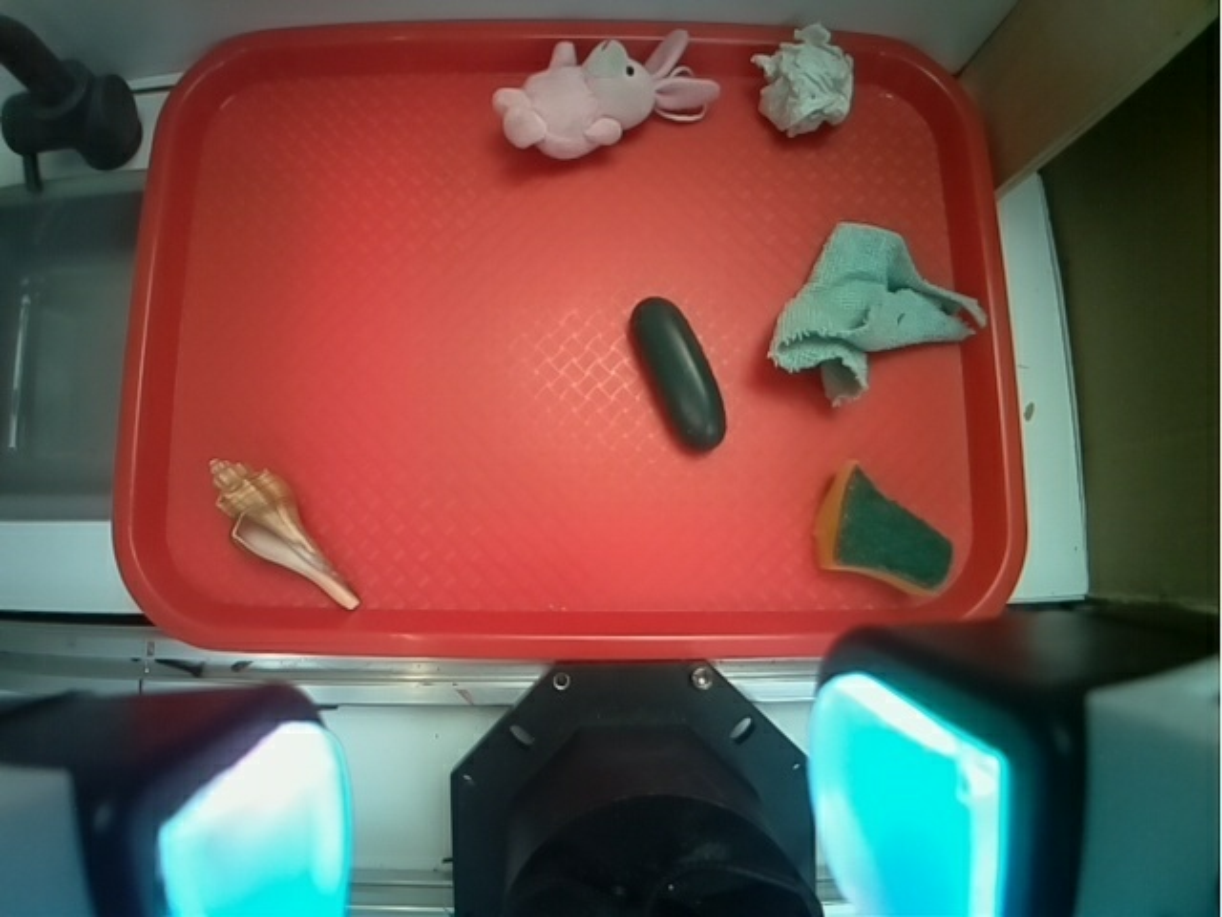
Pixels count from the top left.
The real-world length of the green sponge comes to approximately 6.0cm.
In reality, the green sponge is 3.6cm wide.
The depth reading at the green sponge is 26.9cm.
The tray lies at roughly 30.5cm from the camera.
